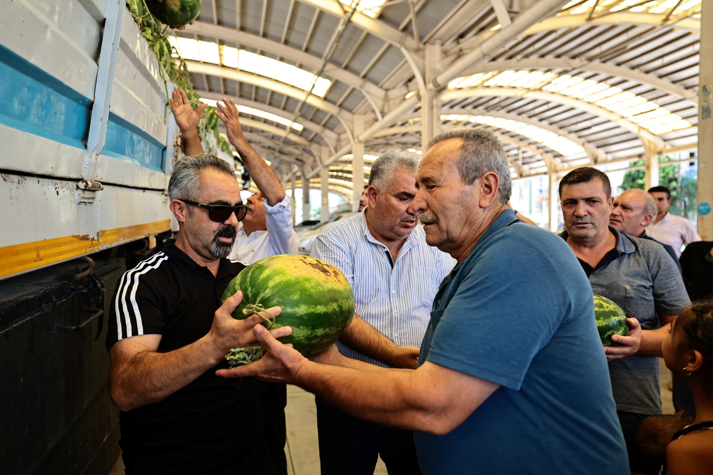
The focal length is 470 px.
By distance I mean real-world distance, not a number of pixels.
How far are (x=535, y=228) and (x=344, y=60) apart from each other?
50.7 feet

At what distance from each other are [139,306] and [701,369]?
218cm

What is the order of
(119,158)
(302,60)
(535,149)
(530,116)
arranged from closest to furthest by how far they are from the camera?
(119,158)
(302,60)
(530,116)
(535,149)

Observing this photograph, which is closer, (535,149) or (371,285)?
(371,285)

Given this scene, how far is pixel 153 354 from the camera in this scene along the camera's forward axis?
5.41 feet

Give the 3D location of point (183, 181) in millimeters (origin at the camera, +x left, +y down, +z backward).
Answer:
(780, -254, -2104)

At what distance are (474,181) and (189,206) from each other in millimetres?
1257

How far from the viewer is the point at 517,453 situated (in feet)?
4.60

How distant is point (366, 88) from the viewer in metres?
16.8

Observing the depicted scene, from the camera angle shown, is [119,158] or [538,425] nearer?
[538,425]

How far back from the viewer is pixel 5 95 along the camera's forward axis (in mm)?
1332

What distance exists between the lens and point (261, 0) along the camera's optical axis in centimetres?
1323

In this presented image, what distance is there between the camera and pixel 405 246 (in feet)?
8.87

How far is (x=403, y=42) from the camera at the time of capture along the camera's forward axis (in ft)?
42.1

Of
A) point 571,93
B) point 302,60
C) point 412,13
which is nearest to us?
point 412,13

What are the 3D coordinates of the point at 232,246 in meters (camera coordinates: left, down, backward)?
(0.58, 0.04, -2.18)

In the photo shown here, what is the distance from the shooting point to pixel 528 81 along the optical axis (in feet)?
58.9

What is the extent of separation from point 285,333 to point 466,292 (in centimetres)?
63

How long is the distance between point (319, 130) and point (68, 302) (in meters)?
23.0

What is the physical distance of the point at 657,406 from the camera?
254 centimetres

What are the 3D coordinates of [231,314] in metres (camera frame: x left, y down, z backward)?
(0.44, 0.27, -1.64)

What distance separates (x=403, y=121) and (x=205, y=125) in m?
16.9

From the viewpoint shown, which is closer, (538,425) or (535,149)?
(538,425)
